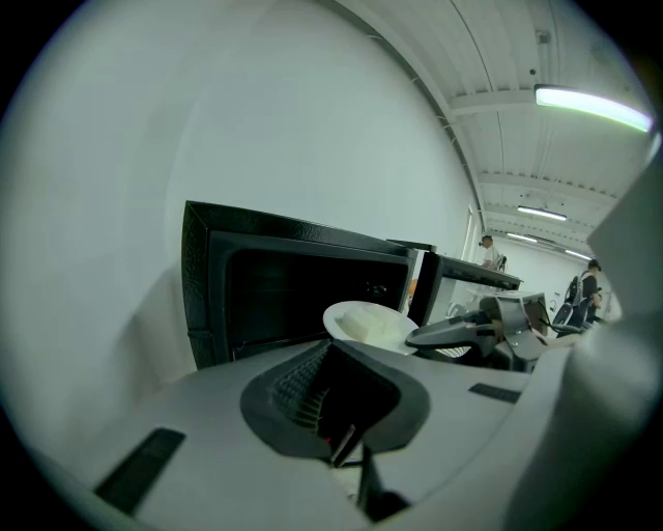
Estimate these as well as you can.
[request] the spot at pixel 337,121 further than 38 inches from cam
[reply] No.
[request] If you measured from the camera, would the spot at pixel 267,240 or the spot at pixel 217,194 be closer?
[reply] spot at pixel 267,240
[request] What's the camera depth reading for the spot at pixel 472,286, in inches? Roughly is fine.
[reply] 12
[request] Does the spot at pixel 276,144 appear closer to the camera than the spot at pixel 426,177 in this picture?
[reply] Yes.
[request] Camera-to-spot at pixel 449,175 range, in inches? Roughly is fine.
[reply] 56
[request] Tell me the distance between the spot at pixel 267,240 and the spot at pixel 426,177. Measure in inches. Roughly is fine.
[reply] 59
